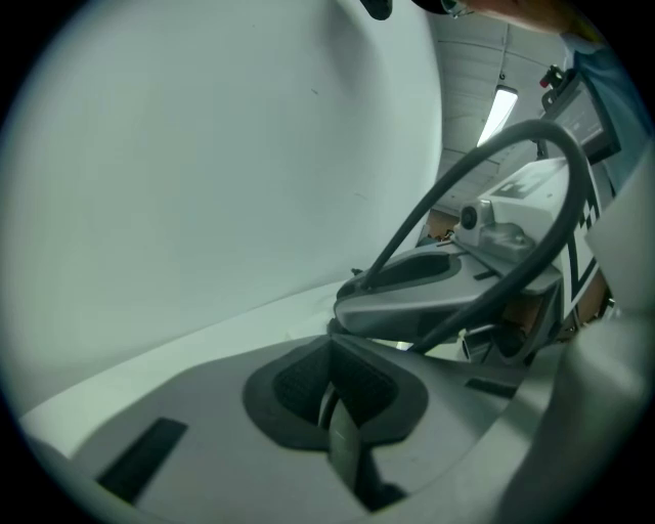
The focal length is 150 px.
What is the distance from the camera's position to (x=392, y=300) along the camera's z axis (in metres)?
0.073

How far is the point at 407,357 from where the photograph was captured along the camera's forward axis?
2.78 inches

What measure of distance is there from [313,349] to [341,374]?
2.8 centimetres

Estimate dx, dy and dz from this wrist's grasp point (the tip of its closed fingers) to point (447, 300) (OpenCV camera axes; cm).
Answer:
(4.6, -3.6, -5.1)

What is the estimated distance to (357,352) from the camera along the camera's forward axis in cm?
7.9

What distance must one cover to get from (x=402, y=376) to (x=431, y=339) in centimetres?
2.2

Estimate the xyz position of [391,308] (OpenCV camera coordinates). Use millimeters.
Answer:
(31, 23, 70)

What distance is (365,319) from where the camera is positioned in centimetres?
7.8

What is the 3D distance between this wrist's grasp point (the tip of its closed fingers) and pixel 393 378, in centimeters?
5.7

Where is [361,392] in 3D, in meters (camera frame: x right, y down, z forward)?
(0.019, 0.077, 0.073)

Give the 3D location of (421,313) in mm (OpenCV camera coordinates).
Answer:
(43, 24, 63)

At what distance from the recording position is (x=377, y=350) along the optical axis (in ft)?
0.261

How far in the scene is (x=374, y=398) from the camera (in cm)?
6.5

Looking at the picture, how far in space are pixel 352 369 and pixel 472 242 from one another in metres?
0.118

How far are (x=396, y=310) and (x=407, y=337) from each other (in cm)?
1.7

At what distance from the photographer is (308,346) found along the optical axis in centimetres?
8.8

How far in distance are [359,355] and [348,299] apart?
32mm

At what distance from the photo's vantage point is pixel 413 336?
68 millimetres

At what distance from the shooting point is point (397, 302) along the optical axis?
0.070 meters
